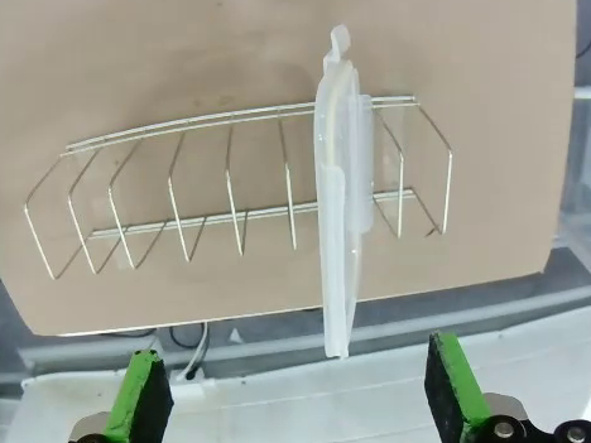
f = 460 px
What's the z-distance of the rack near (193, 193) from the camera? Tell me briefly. Its depth is about 15.5 inches.
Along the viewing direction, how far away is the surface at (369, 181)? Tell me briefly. It's 15.1 inches away.
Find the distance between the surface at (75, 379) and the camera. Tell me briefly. It's about 63.4 inches away.
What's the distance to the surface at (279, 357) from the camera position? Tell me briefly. About 65.8 inches from the camera.
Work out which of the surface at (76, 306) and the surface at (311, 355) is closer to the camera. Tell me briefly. the surface at (76, 306)
